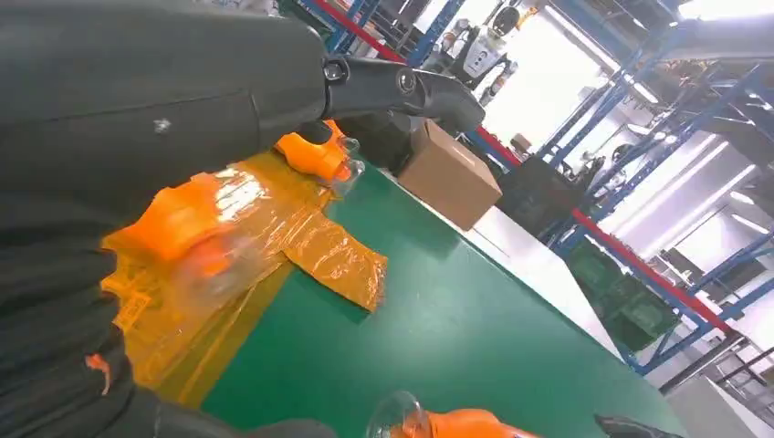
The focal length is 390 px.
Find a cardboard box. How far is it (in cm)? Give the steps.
Pixel: (447, 177)
Opposite edges: (415, 152), (487, 209)
Apparent span = √((487 - 415)² + (209 - 152)²) = 92 px
Real span ≈ 20.4 cm
Depth = focal length · real span / apparent span = 390 · 20.4 / 92 = 86.5 cm
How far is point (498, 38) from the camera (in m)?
2.891
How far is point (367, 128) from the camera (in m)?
0.817
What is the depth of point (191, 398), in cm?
24.1
